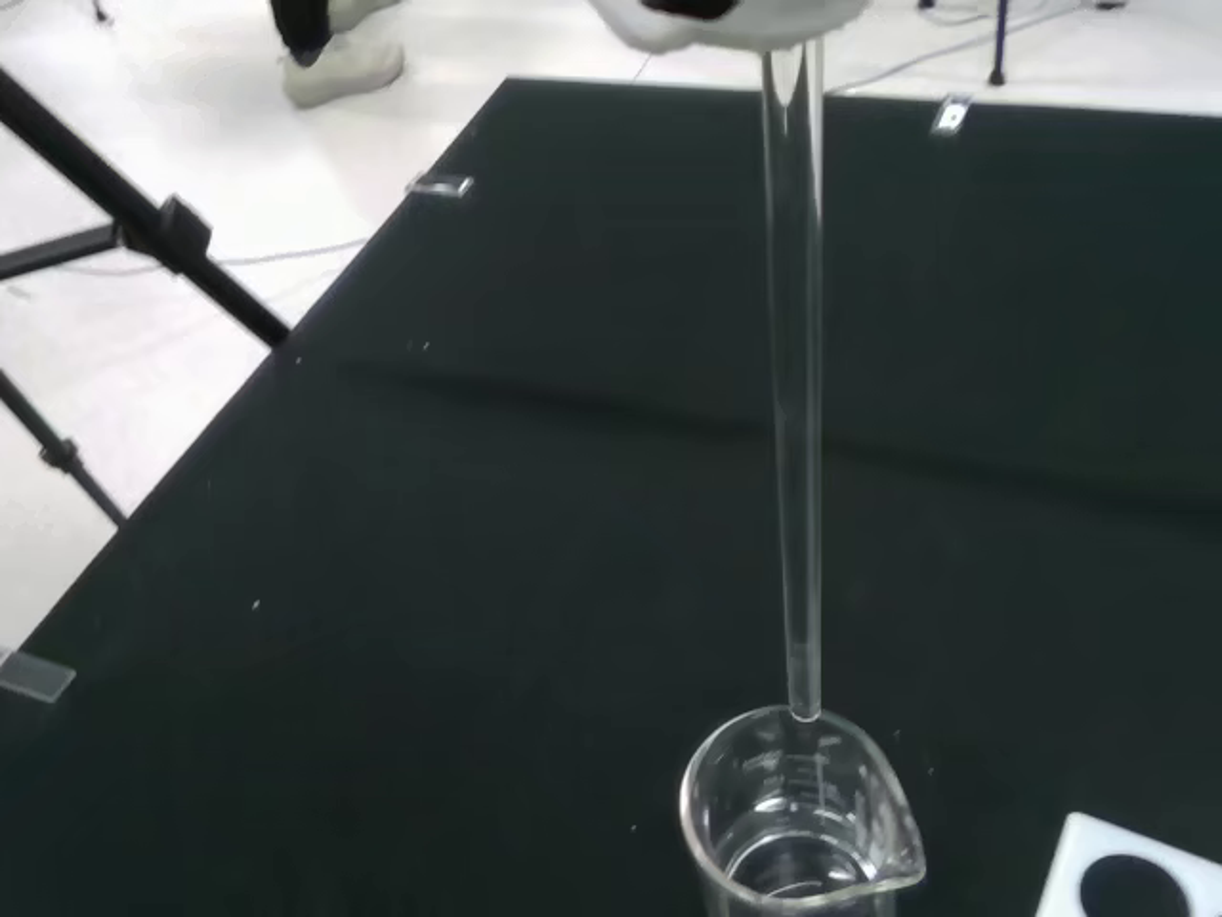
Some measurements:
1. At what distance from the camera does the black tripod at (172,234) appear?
about 0.703 metres
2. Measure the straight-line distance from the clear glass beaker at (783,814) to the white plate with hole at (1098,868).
about 0.116 metres
